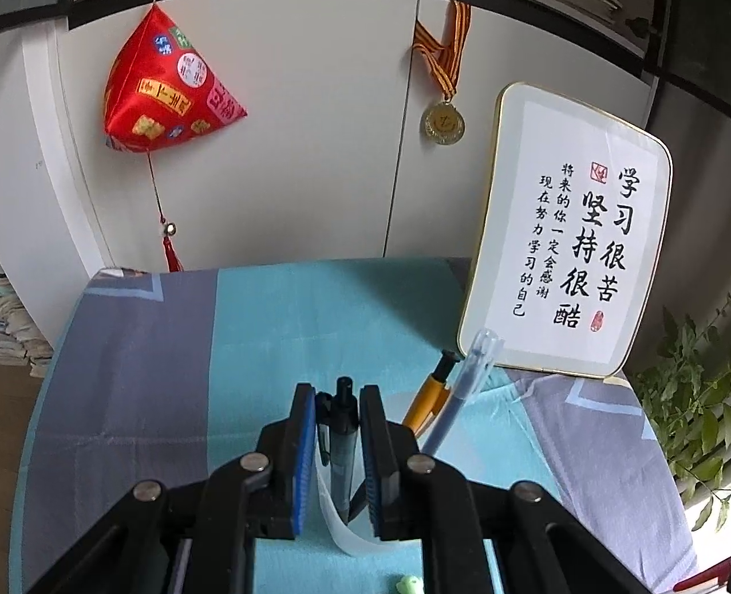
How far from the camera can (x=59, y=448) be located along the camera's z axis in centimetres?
17.8

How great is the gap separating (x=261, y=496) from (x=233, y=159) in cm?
49.7

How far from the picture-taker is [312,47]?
14.80 inches

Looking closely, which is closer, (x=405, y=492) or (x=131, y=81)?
(x=405, y=492)

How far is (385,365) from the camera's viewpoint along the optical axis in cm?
28.7

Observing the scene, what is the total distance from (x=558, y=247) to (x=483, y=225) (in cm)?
7.0

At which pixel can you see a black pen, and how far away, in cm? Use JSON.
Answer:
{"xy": [343, 443], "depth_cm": 12.1}

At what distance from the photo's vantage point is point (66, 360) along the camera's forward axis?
0.778 feet

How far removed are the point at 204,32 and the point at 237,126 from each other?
15.1 centimetres

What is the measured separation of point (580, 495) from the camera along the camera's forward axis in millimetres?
209

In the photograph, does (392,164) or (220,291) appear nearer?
(220,291)

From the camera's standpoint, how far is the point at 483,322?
11.17 inches

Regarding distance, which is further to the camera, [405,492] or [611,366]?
[611,366]

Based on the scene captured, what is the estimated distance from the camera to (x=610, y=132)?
0.224m

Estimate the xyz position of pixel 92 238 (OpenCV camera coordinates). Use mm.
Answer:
(-483, -110, 481)

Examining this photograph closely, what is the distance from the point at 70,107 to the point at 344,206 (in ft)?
1.591

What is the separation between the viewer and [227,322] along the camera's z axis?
301 mm

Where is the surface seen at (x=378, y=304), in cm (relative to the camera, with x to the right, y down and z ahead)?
(1.2, 0.7, 33.8)
